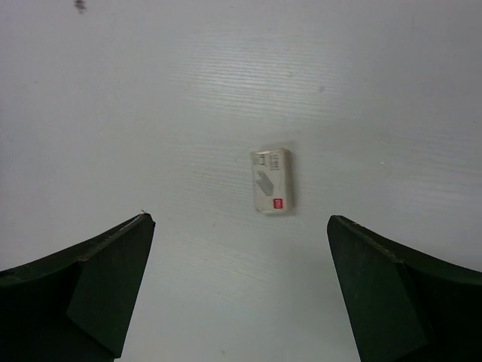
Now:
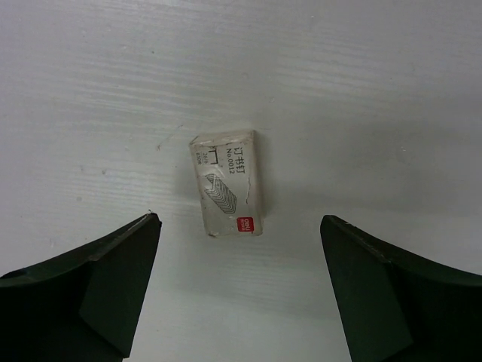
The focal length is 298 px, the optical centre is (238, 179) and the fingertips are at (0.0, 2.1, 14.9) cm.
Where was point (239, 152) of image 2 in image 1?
[275, 158]
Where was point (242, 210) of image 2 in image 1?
[276, 193]
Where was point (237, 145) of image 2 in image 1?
[275, 154]
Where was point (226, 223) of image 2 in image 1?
[266, 202]
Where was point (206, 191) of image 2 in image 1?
[257, 181]
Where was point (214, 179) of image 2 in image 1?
[261, 174]
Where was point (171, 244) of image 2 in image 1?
[235, 217]
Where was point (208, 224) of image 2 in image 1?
[256, 202]
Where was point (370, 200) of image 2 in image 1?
[367, 202]
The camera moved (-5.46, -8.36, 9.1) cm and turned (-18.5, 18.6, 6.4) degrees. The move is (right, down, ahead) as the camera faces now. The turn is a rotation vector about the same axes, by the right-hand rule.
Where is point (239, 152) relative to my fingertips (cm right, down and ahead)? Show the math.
Same point in image 1: (275, 158)
Lens distortion: small
Corrected for the turn = (275, 158) rotated by (18.5, -18.6, -6.4) degrees = (167, 55)
Disparity in y = 55 − 152 = -97 px
Pixels from centre = 55 − 179 = -124 px
Depth = (focal length × move down − pixels from centre × move ahead) ÷ disparity = (298 × (-8.36) − (-124) × 9.1) ÷ (-97) = (-2491.28 − (-1128.4)) ÷ (-97) = -1362.88 ÷ (-97) = 14.1 cm
Right of the camera = (x − centre x) × depth ÷ focal length = (239 − 238) × 14.1 ÷ 298 = 0.0 cm
Down from the camera = (y − centre y) × depth ÷ focal length = (152 − 179) × 14.1 ÷ 298 = -1.3 cm
From the fingertips = (right, down, depth) − fingertips = (0.0, -1.3, 14.1) − (0.0, 2.1, 14.9) = (0.0, -3.4, -0.8) cm
If I closed now, would that point be between the fingertips? no
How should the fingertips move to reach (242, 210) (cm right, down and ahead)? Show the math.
Same point in image 1: (276, 193)
Lens distortion: small
Corrected for the turn = (276, 193) rotated by (18.5, -18.6, -6.4) degrees = (173, 95)
Disparity in y = 95 − 210 = -115 px
Pixels from centre = 95 − 179 = -84 px
Depth = (focal length × move down − pixels from centre × move ahead) ÷ disparity = (298 × (-8.36) − (-84) × 9.1) ÷ (-115) = (-2491.28 − (-764.4)) ÷ (-115) = -1726.88 ÷ (-115) = 15.0 cm
Right of the camera = (x − centre x) × depth ÷ focal length = (242 − 238) × 15.0 ÷ 298 = 0.2 cm
Down from the camera = (y − centre y) × depth ÷ focal length = (210 − 179) × 15.0 ÷ 298 = 1.6 cm
From the fingertips = (right, down, depth) − fingertips = (0.2, 1.6, 15.0) − (0.0, 2.1, 14.9) = (0.2, -0.5, 0.1) cm
If I closed now, would that point be between the fingertips? yes
